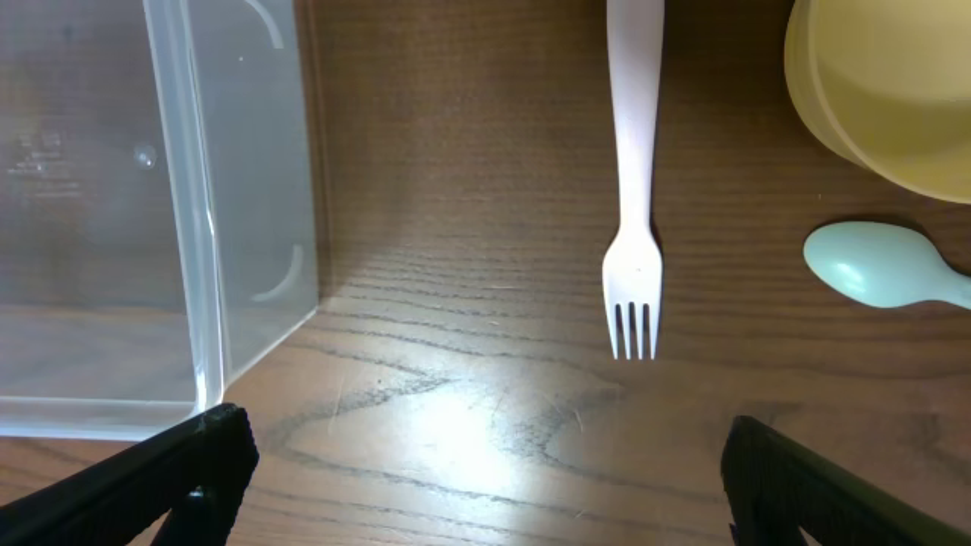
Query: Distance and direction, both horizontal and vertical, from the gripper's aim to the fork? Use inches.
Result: right 2.4, then up 2.6
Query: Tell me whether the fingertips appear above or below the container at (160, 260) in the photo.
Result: below
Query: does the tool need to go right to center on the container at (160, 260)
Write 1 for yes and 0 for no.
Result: 0
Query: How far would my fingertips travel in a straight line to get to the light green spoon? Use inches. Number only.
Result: 7.7
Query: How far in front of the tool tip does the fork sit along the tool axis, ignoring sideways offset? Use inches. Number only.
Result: 5.7
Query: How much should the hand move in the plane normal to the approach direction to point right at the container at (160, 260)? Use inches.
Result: left 6.6, then down 1.1
